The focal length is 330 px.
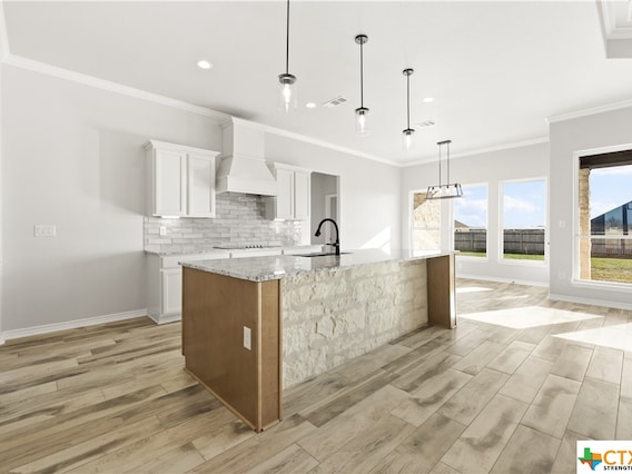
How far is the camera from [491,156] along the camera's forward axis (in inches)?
270

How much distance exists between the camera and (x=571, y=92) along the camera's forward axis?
4176 mm

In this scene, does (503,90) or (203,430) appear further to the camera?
(503,90)

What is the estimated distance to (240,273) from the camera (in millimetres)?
1783

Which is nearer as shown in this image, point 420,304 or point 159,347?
point 159,347

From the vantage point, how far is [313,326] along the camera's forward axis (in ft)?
7.94

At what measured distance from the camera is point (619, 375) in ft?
7.92

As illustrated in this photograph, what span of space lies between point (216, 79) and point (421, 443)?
13.0ft

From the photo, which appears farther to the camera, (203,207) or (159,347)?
(203,207)

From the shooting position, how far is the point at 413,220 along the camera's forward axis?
8302mm

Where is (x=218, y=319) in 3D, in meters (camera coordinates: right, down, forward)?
(-0.62, 0.53, 2.08)

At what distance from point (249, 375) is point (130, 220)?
122 inches

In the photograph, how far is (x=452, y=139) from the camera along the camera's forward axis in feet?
20.5

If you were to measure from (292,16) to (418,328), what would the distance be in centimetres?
323

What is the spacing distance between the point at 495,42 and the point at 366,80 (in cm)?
133

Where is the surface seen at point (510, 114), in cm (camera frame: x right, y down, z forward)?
(299, -189, 498)

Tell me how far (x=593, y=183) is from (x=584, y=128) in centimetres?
82

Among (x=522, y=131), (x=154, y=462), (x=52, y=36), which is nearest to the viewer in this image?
(x=154, y=462)

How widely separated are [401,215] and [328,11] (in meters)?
6.22

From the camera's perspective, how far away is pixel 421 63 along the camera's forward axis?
3.46 metres

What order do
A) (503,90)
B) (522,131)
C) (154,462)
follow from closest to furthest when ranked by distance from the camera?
(154,462), (503,90), (522,131)

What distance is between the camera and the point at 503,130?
18.9 ft

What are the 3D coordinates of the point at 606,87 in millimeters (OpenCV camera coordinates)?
(3639, -1871, 4028)
